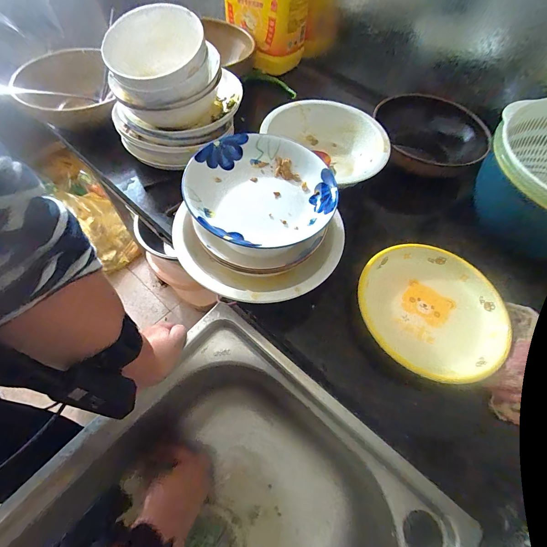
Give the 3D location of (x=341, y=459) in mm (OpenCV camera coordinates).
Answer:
(104, 285, 439)

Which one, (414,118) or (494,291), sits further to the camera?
(414,118)

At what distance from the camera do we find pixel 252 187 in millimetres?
379

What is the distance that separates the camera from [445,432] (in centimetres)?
34.7

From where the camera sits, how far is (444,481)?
31.9cm

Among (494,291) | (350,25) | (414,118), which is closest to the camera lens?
(494,291)

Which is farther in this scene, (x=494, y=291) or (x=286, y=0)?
(x=286, y=0)

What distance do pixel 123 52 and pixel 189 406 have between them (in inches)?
23.95

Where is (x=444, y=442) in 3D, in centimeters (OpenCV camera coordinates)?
(20.3, 20.1, 34.1)

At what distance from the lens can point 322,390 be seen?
36.5 centimetres

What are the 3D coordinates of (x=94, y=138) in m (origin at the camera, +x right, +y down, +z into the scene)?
(-0.347, -0.262, 0.557)

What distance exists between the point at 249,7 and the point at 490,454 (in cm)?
91.7

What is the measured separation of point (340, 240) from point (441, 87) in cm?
52.2

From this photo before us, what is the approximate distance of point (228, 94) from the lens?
21.15 inches

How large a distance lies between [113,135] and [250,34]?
1.338ft

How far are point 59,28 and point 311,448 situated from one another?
6.438ft

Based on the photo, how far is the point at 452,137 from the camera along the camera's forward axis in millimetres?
588

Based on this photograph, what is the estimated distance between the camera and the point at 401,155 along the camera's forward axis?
0.521 meters

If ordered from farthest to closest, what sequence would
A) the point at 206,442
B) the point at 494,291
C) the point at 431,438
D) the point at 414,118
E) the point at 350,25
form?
the point at 350,25
the point at 414,118
the point at 206,442
the point at 494,291
the point at 431,438

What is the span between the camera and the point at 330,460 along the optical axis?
1.461 ft

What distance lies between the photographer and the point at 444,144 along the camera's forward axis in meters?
0.610

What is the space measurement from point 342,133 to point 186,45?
0.311m

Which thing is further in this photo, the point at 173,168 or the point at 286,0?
the point at 286,0
